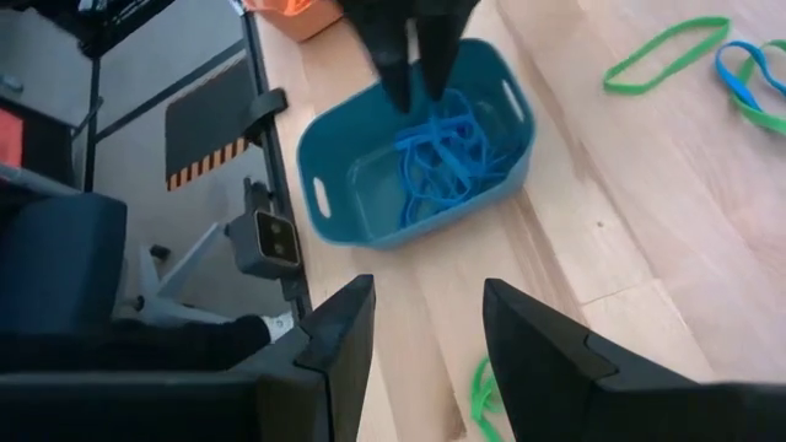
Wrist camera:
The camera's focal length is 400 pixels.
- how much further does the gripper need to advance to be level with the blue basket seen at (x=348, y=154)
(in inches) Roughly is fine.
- 9in forward.
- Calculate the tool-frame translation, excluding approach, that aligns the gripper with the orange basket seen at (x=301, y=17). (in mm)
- You'd move 98mm left and 107mm up.
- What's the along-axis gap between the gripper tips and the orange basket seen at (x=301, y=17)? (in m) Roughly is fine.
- Approximately 0.32m.
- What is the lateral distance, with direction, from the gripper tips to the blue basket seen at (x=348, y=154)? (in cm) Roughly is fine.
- Best guess: 5cm left.
